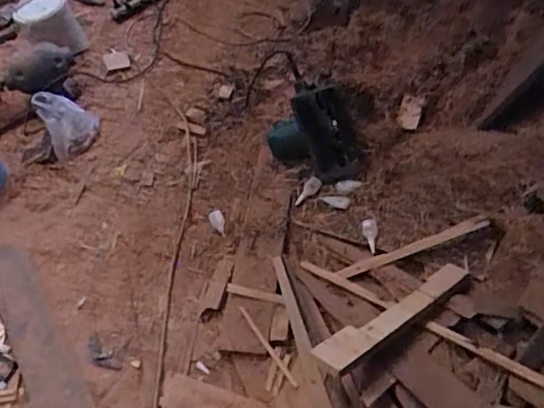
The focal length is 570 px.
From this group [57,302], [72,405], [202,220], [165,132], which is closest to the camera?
[72,405]

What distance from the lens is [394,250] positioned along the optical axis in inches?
54.18

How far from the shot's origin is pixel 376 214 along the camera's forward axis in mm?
1468

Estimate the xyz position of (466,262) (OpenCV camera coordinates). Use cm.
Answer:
(42.9, 12.9, 126.6)

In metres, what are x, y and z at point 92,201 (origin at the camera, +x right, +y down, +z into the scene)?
(-0.513, -0.008, 1.634)

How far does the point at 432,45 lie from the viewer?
1684mm

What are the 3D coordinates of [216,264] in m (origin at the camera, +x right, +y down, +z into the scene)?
(-0.139, 0.153, 1.439)

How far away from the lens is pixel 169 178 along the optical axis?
1662 mm

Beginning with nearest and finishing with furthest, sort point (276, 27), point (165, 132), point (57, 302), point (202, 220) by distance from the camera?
1. point (57, 302)
2. point (202, 220)
3. point (165, 132)
4. point (276, 27)

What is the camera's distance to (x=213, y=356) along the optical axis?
1.274m

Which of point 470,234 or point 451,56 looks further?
point 451,56

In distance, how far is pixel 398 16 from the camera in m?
1.829

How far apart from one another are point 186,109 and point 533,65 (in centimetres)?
102.4

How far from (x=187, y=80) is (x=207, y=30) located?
0.287m

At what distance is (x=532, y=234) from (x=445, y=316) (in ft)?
0.834

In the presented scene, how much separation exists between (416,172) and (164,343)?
0.760 meters

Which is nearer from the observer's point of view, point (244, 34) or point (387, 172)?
point (387, 172)

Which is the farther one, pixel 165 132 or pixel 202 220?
pixel 165 132

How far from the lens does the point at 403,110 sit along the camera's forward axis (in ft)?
5.263

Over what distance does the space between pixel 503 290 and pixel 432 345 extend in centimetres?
20.0

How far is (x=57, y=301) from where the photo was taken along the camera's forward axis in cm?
141.6

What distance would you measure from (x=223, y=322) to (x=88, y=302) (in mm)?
360

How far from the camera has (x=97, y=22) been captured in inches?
94.03
